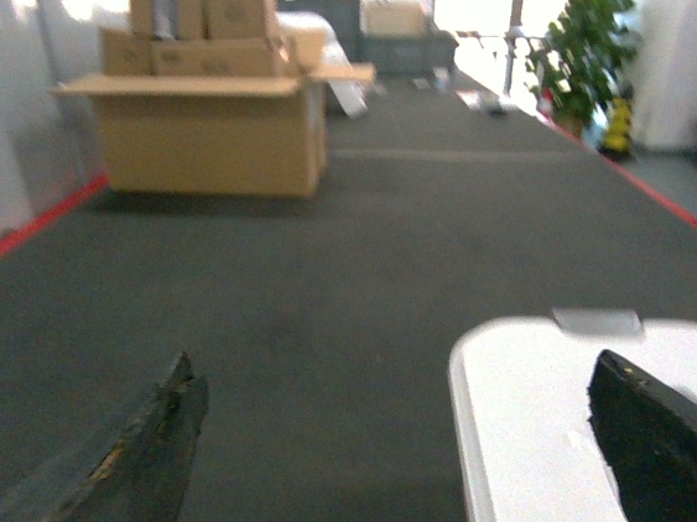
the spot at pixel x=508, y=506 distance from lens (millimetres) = 258
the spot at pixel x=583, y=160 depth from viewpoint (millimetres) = 1361
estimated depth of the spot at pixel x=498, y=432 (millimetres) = 301
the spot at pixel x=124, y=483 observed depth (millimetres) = 71
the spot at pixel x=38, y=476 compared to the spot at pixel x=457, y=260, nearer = spot at pixel x=38, y=476
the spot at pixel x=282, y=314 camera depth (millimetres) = 697
